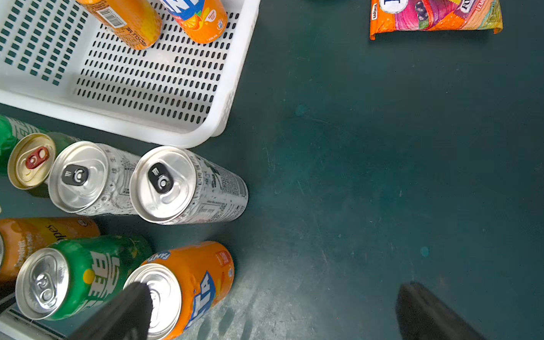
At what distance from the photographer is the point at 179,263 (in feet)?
0.735

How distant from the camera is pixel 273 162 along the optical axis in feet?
1.115

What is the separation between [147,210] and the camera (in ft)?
0.648

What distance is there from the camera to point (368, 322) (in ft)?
0.963

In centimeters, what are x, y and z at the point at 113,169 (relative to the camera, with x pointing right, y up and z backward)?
(-13.0, 0.1, -21.0)

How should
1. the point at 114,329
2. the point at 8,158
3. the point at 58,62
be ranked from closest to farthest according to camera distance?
the point at 114,329, the point at 8,158, the point at 58,62

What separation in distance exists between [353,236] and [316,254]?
48 mm

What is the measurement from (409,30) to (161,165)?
0.339 metres

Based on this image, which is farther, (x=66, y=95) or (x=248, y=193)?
(x=66, y=95)

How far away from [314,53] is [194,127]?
196 mm

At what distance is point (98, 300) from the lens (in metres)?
0.255

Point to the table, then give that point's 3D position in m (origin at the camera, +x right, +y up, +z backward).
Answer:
[411,166], at (0.168, 0.005, -0.314)

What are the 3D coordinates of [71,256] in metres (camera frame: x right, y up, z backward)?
(-0.183, -0.072, -0.236)

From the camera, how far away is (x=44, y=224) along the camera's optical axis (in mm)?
292

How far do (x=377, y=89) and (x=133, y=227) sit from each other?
1.218ft

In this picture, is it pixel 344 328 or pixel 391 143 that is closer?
pixel 344 328

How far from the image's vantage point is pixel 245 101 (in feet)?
1.185

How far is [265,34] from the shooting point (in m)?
0.375
